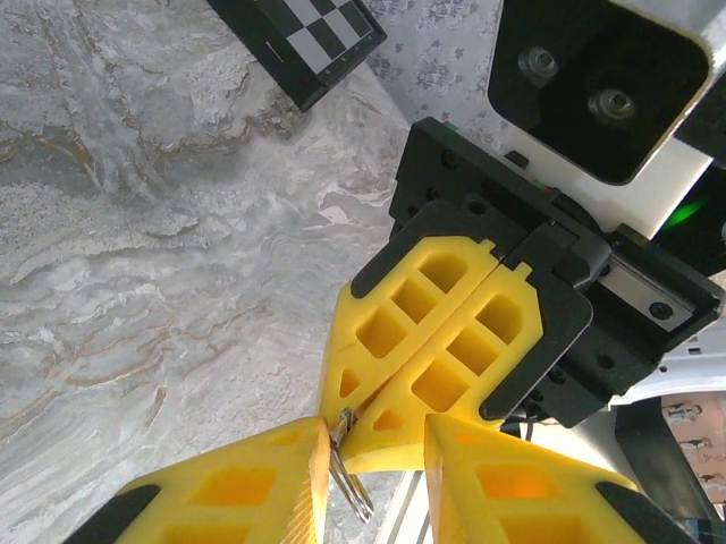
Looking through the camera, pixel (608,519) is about 5.5 cm away.
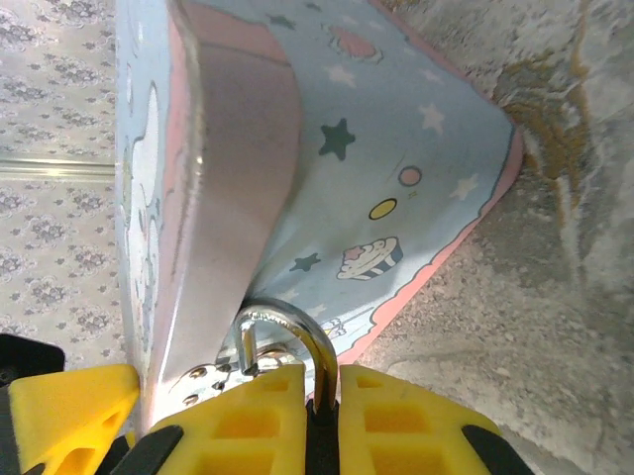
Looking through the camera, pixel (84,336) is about 67.5 cm away.
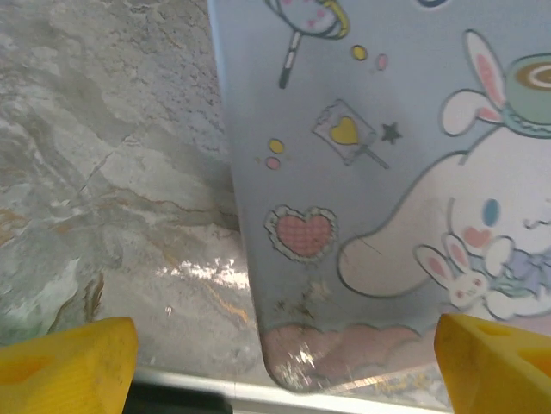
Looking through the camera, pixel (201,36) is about 14.4 cm away.
